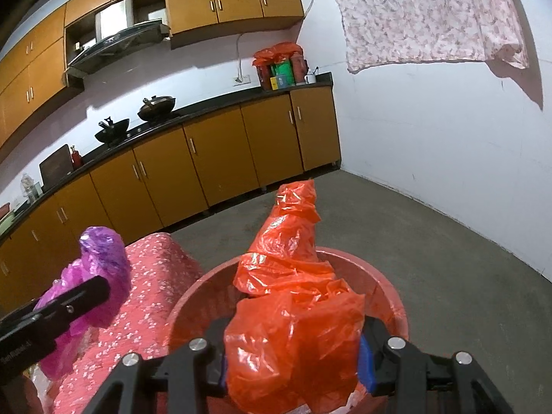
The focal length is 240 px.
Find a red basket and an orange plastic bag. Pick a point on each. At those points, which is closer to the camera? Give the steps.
Red basket: at (212, 296), depth ~ 31.9 cm
Orange plastic bag: at (291, 342), depth ~ 7.7 cm
Depths: 7.7 < 31.9
Closer: orange plastic bag
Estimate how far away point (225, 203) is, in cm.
177.2
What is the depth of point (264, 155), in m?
1.648
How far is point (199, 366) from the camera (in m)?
0.066
